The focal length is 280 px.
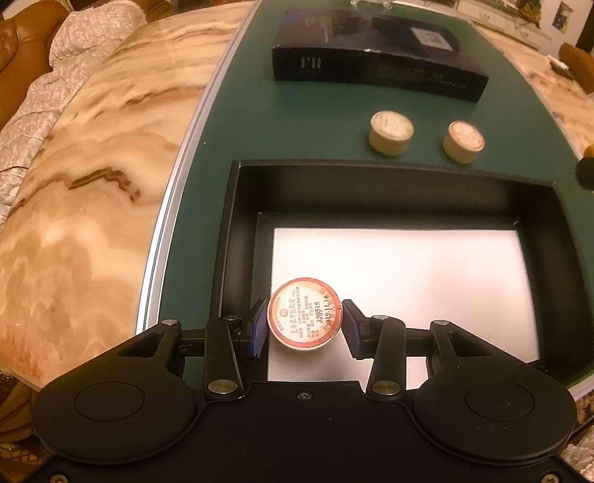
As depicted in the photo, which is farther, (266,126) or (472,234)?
(266,126)

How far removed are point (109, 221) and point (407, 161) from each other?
296 mm

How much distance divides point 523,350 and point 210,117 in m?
0.373

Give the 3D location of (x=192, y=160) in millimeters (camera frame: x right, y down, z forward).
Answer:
(-105, -75, 241)

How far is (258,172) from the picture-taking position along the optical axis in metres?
0.171

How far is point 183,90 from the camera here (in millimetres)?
316

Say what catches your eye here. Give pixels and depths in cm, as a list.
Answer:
- jar [304, 314]: 13.6 cm
- tray [372, 175]: 17.3 cm

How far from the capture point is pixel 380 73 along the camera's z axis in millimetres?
274

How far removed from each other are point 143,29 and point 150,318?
0.763 metres

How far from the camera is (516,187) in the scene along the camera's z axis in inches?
6.64

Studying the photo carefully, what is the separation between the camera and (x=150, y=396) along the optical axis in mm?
51

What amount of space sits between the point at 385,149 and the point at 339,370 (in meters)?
0.186

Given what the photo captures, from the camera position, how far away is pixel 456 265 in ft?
0.632

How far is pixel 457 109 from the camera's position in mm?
280

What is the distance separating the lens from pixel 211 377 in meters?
0.063

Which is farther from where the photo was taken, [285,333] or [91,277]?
[91,277]

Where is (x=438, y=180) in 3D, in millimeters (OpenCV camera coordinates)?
(93, -41, 172)

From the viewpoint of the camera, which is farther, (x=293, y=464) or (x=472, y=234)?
(x=472, y=234)
